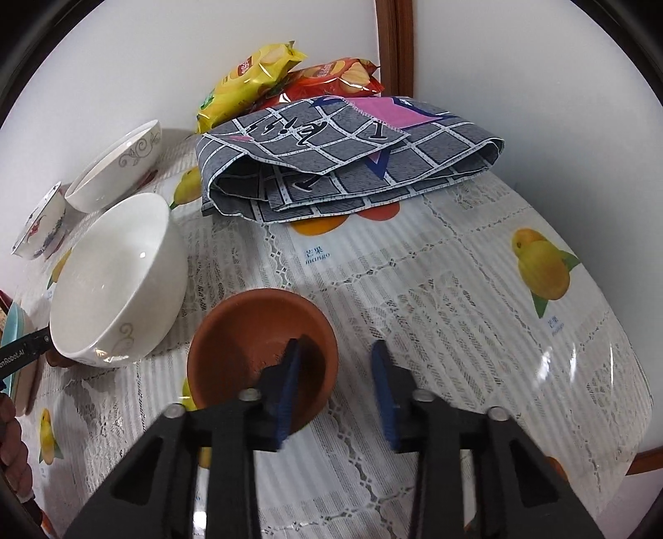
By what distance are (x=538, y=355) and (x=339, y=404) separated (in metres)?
0.121

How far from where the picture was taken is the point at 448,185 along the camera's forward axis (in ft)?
0.650

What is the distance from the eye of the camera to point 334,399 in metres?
0.117

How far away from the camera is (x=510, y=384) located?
0.109 metres

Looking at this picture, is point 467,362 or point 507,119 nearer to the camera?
point 467,362

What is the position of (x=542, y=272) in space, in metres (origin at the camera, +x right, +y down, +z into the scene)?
(0.153, -0.008, 0.144)

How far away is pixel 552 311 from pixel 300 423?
0.169m

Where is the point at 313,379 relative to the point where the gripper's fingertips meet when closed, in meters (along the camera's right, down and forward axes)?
(-0.011, 0.006, -0.022)

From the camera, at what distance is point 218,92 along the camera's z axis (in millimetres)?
263

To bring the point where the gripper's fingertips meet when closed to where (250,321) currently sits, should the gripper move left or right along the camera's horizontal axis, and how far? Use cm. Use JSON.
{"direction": "left", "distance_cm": 4.5}

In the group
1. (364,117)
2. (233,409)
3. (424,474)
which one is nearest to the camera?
(424,474)

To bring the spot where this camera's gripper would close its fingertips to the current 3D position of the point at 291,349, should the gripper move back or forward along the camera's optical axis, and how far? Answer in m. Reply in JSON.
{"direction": "back", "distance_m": 0.024}

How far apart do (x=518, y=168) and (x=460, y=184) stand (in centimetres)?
20.1

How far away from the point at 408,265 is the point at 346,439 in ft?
0.353

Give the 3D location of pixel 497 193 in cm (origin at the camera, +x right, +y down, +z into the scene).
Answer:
(15.0, -8.3, 19.3)

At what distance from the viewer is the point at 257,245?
174mm

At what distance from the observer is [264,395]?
0.259 ft

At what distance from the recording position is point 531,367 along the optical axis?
11.1 centimetres

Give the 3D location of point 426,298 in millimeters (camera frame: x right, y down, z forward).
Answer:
(52, 9, 144)

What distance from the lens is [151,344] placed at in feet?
0.369

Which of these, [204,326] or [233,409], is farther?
[204,326]

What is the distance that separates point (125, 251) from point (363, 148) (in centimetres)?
21.1

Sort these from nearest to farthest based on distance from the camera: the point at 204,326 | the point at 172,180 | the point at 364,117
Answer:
the point at 204,326, the point at 364,117, the point at 172,180

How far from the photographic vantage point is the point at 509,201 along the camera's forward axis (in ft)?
0.611

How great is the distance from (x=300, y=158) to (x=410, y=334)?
153 millimetres

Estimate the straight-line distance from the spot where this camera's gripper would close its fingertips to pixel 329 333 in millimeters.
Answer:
27

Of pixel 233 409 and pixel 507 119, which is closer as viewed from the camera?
pixel 233 409
